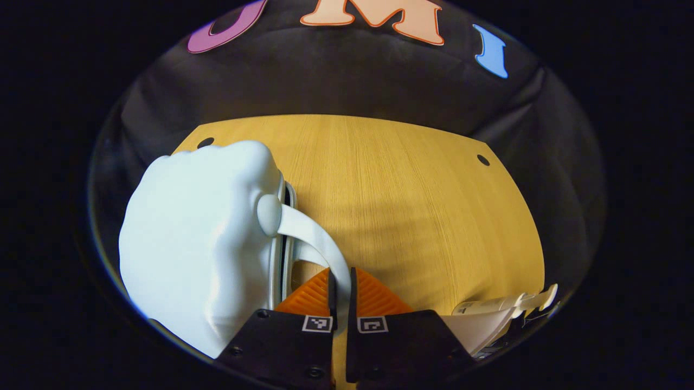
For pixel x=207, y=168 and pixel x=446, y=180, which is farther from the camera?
pixel x=446, y=180
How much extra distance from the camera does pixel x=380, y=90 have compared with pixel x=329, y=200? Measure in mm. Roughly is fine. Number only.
82
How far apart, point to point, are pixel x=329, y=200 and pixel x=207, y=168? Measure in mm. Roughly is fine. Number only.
192
